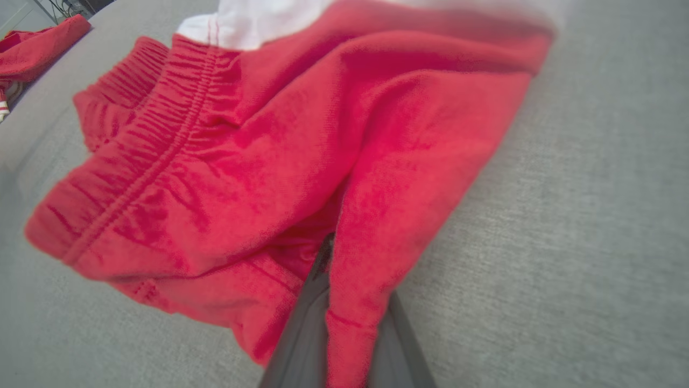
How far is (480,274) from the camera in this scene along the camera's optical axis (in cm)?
8.6

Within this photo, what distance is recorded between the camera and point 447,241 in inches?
3.66

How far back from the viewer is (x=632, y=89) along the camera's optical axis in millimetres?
94

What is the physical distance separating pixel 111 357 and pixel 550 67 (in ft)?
0.812

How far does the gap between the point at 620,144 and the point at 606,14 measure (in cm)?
7.9

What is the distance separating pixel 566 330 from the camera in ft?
0.238

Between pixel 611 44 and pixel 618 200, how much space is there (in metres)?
0.077

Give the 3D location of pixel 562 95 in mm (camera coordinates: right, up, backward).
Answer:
(87, 47, -102)

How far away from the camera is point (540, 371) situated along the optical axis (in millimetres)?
72

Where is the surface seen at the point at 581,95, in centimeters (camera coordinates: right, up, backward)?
(9.3, 4.7, -9.9)

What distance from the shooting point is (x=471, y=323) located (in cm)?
8.2

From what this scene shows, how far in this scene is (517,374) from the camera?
7.3cm

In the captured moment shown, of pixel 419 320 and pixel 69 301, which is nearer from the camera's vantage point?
pixel 419 320

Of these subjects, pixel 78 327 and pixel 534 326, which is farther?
pixel 78 327

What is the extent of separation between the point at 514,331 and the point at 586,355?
0.018 meters

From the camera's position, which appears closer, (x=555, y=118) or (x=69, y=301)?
(x=555, y=118)

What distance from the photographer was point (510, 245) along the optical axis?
0.281 ft

